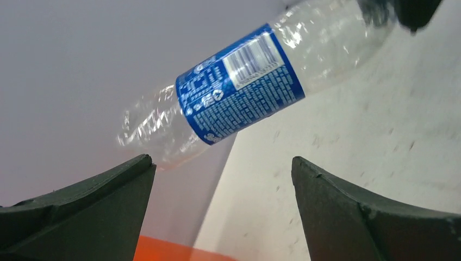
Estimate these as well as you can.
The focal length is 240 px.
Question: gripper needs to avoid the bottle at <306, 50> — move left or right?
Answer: left

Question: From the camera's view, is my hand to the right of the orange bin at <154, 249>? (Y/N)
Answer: Y

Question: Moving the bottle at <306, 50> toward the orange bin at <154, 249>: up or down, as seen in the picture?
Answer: down

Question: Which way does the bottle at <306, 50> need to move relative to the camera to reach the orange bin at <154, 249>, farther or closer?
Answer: farther

